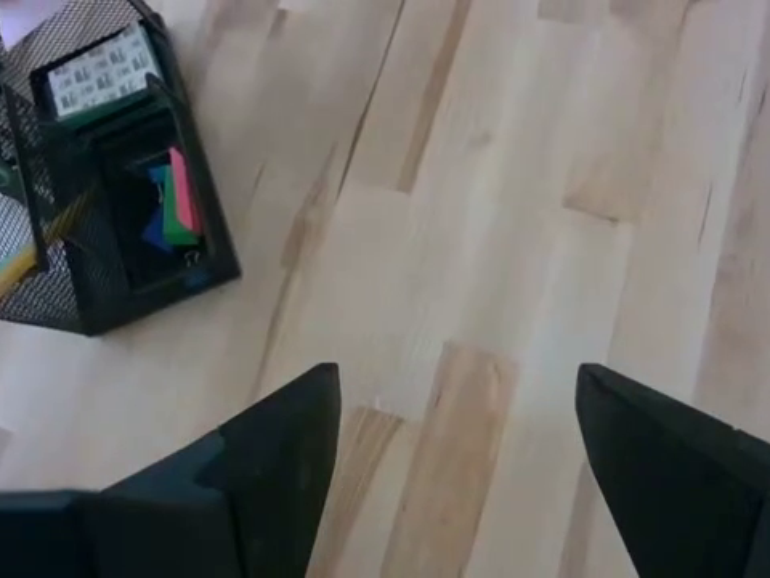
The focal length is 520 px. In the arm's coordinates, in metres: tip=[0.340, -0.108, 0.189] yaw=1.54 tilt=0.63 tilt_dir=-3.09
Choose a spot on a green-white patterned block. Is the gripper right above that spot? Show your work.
Green-white patterned block: at (100, 73)
Where the gripper would land: (451, 411)
Offset right in the picture: about -0.243 m
Offset up in the picture: about 0.233 m
Picture right, in the arm's axes = (cos(yaw), sin(yaw)) = (cos(1.54), sin(1.54)) = (0.031, 1.000)
Picture up, in the arm's axes = (-sin(yaw), cos(yaw)) = (-1.000, 0.031)
Move = offset right * picture right + offset up * picture up = -0.243 * (0.031, 1.000) + 0.233 * (-1.000, 0.031) = (-0.241, -0.236) m
Target = tip + move = (0.340, -0.108) + (-0.241, -0.236) = (0.099, -0.344) m
Distance to move = sqrt((-0.241)^2 + (-0.236)^2) = 0.337 m
Lined up (within 0.02 m)? 0.337 >= 0.02, so no
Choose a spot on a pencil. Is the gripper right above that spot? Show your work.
Pencil: at (7, 273)
Where the gripper would land: (451, 411)
Offset right in the picture: about -0.209 m
Offset up in the picture: about 0.060 m
Picture right, in the arm's axes = (cos(yaw), sin(yaw)) = (cos(1.54), sin(1.54)) = (0.031, 1.000)
Picture up, in the arm's axes = (-sin(yaw), cos(yaw)) = (-1.000, 0.031)
Move = offset right * picture right + offset up * picture up = -0.209 * (0.031, 1.000) + 0.060 * (-1.000, 0.031) = (-0.066, -0.207) m
Target = tip + move = (0.340, -0.108) + (-0.066, -0.207) = (0.274, -0.315) m
Distance to move = sqrt((-0.066)^2 + (-0.207)^2) = 0.217 m
Lined up (within 0.02 m)? 0.217 >= 0.02, so no
